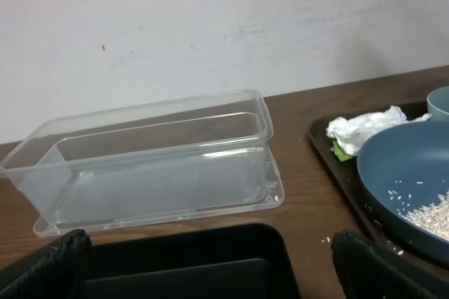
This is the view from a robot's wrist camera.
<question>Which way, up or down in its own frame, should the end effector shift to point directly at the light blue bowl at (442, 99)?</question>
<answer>Move down.</answer>
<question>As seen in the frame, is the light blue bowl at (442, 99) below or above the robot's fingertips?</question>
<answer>In the frame, the light blue bowl at (442, 99) is above the robot's fingertips.</answer>
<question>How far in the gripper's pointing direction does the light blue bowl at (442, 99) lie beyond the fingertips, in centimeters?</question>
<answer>Around 30.1 centimetres to go.</answer>
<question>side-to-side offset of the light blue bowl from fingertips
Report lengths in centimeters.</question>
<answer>Best guess: 32.4 centimetres to the right.</answer>
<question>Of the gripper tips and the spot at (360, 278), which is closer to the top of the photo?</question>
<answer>The gripper tips are closer to the top edge than the spot at (360, 278).</answer>
